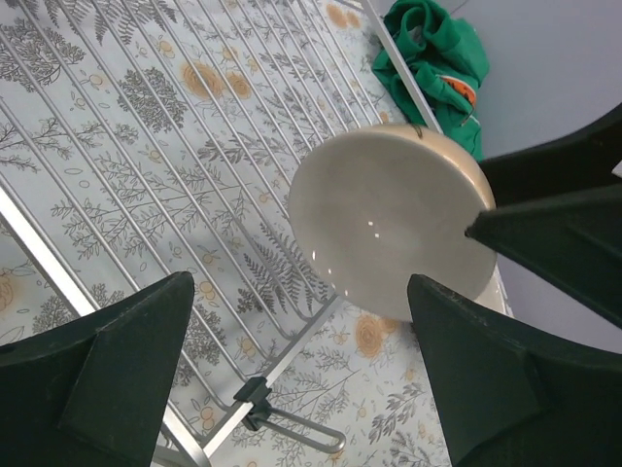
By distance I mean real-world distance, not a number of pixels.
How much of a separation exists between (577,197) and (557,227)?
0.014 metres

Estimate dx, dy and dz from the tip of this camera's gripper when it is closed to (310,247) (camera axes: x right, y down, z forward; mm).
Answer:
(6, -11, 86)

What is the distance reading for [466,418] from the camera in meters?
0.097

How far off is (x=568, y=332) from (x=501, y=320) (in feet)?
2.214

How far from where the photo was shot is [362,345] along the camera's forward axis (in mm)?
405

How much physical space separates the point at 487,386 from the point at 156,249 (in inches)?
10.32

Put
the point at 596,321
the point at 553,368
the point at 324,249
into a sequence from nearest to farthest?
the point at 553,368
the point at 324,249
the point at 596,321

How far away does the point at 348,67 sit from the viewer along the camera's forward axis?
1.756 ft

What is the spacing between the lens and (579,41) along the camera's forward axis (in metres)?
0.580

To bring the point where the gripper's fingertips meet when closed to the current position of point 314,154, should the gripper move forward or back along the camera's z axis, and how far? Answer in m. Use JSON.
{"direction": "forward", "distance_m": 0.049}

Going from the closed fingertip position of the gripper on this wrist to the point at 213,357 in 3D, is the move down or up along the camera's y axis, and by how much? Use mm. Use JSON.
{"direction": "down", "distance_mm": 77}

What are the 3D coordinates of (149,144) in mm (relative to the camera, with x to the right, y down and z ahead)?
(-128, -77, 314)

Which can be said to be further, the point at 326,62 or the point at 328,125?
the point at 326,62

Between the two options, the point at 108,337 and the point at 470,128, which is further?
the point at 470,128

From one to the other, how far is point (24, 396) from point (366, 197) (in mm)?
176

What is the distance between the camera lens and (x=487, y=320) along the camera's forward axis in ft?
0.314

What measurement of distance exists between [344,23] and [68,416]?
611mm

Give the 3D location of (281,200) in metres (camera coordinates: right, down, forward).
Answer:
(-0.022, -0.037, 0.388)

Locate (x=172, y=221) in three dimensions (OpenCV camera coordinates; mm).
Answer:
(-105, -13, 306)

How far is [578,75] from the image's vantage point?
1.918 feet

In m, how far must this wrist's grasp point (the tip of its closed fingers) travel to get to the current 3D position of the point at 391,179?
0.080

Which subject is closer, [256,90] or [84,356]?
[84,356]

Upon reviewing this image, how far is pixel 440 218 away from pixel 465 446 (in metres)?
0.117

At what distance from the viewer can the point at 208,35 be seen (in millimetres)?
387

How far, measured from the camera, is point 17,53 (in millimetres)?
270

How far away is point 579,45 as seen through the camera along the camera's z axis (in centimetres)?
58.1

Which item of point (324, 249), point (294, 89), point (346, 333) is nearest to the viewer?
point (324, 249)
